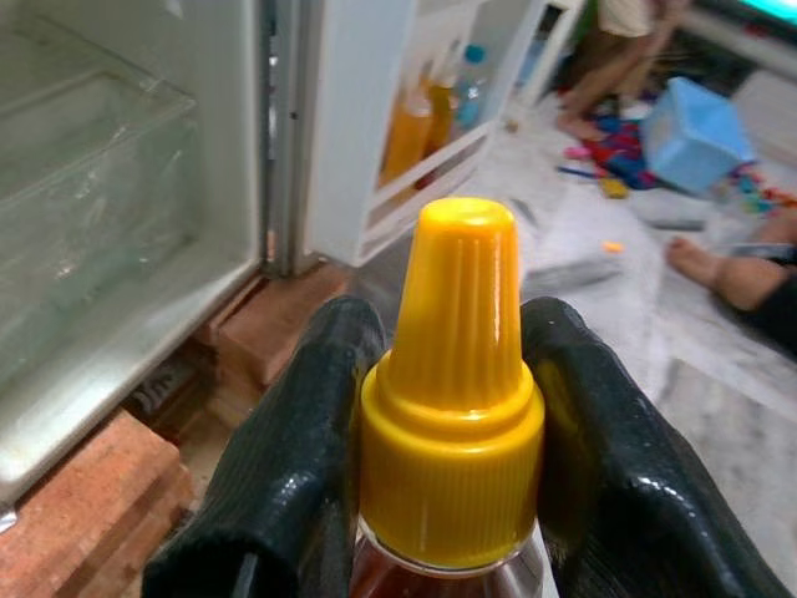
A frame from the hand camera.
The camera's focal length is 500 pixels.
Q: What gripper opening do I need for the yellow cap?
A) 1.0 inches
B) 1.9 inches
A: A
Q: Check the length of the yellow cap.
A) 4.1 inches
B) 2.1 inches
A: B
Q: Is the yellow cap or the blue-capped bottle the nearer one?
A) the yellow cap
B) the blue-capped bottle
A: A
